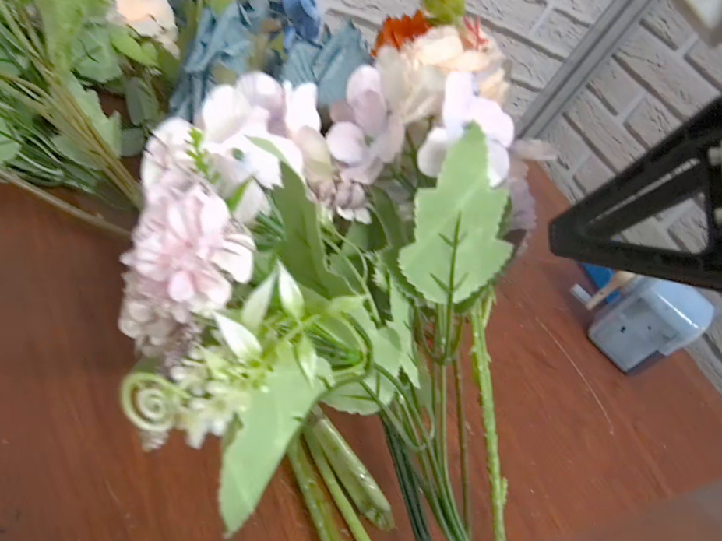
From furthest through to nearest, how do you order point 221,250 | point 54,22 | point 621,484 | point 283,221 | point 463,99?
point 621,484 → point 54,22 → point 463,99 → point 283,221 → point 221,250

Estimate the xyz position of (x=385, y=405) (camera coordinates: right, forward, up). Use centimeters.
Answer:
(0.8, 21.0, -5.2)

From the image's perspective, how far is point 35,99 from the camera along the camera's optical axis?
11.48 inches

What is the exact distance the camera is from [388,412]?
0.21 m

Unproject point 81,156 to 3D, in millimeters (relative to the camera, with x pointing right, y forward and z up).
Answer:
(-163, 293, 60)

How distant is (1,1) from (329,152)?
0.20 metres

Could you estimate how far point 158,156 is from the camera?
185 mm

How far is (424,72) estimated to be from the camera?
0.22 m

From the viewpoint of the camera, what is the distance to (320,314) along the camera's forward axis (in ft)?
0.54

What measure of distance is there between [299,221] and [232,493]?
8.5 cm

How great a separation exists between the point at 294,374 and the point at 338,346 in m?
0.03

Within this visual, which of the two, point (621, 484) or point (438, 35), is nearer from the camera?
point (438, 35)

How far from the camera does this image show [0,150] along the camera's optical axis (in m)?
0.27

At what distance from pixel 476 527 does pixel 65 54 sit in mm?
348

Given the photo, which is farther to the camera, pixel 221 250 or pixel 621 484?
pixel 621 484

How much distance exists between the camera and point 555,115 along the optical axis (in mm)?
839

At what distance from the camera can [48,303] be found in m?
0.26

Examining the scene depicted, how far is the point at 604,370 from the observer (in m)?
0.52

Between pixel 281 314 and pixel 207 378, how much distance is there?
0.03 metres

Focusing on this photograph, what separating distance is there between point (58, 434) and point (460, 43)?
0.796 feet

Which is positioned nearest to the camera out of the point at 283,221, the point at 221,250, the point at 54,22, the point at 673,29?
the point at 221,250

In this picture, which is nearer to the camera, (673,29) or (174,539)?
(174,539)

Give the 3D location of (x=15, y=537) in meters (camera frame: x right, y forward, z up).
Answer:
(-0.139, 0.191, -0.100)
